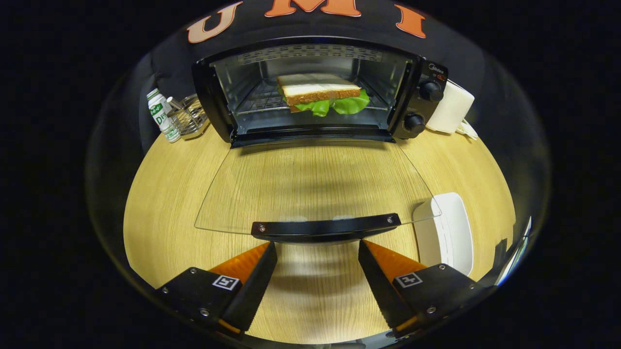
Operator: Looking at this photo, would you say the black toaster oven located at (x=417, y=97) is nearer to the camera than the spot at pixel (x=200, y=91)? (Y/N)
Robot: N.
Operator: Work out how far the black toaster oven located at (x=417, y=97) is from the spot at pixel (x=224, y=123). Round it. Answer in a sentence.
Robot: The black toaster oven located at (x=417, y=97) and the spot at pixel (x=224, y=123) are 11 inches apart.
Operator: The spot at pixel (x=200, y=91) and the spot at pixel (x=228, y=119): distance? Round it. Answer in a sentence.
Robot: The Euclidean distance from the spot at pixel (x=200, y=91) to the spot at pixel (x=228, y=119) measures 3 inches.
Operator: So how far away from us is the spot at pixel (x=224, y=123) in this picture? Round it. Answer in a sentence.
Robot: The z-distance from the camera to the spot at pixel (x=224, y=123) is 7 inches.
